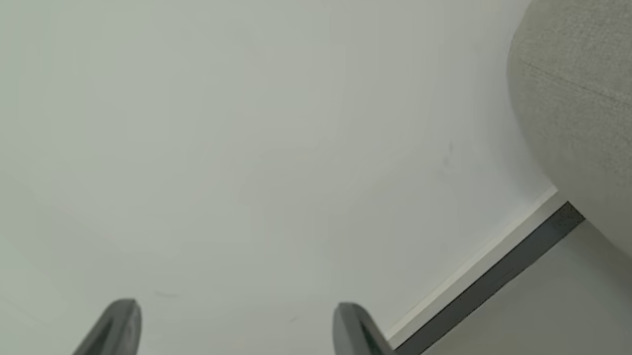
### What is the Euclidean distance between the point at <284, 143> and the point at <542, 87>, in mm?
~282 mm.

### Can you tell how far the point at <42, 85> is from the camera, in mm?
~524 mm.

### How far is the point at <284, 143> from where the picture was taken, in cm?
~59.3 cm.

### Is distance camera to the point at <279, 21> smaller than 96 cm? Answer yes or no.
Yes.

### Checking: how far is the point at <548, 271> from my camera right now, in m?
~0.682 m.

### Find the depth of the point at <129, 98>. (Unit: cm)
~54.5 cm.

